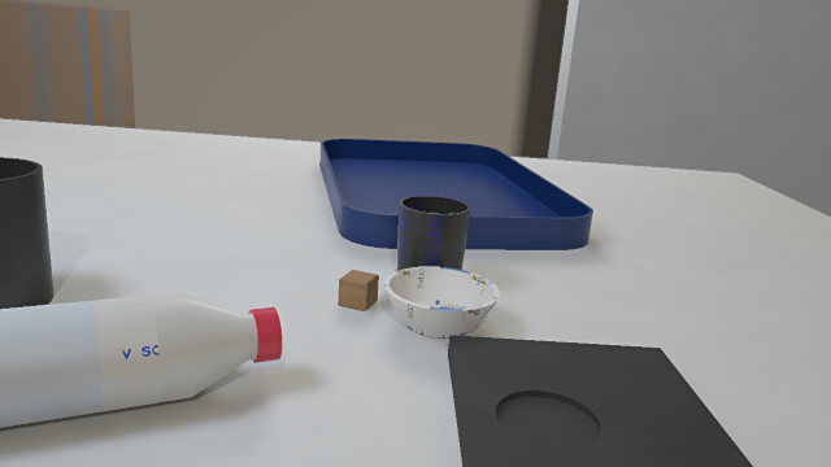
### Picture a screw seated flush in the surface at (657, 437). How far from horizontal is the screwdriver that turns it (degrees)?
About 90°.

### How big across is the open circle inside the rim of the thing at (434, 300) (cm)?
About 7.3cm.

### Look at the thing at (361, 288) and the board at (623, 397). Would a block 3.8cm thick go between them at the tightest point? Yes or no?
Yes.

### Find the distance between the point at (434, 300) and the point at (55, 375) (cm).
About 26.2cm.

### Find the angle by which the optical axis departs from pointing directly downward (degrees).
About 73°.

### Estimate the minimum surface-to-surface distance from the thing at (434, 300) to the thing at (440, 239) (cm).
About 0.9cm.

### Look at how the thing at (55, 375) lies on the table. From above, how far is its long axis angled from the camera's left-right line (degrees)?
About 25°.

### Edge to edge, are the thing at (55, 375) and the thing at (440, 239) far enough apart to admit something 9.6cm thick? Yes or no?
Yes.

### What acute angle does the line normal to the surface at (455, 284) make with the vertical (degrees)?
About 61°.

